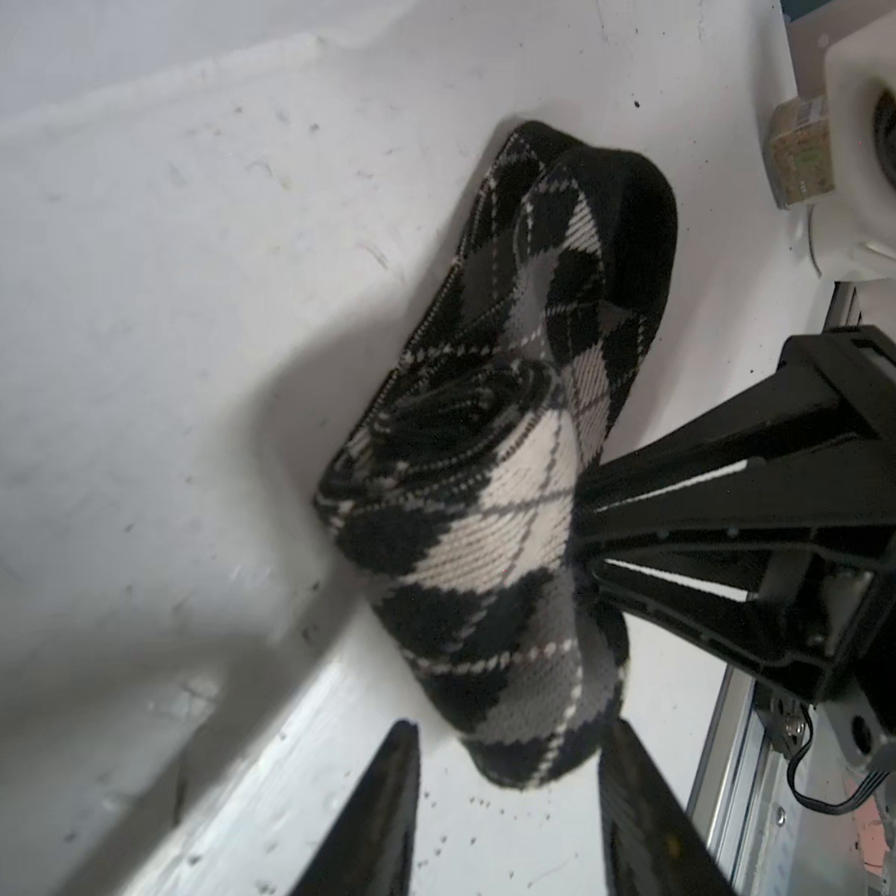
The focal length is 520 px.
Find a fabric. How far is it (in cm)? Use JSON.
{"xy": [443, 503], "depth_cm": 9.0}
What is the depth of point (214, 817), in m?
0.096
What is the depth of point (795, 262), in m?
0.367
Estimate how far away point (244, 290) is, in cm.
9.7
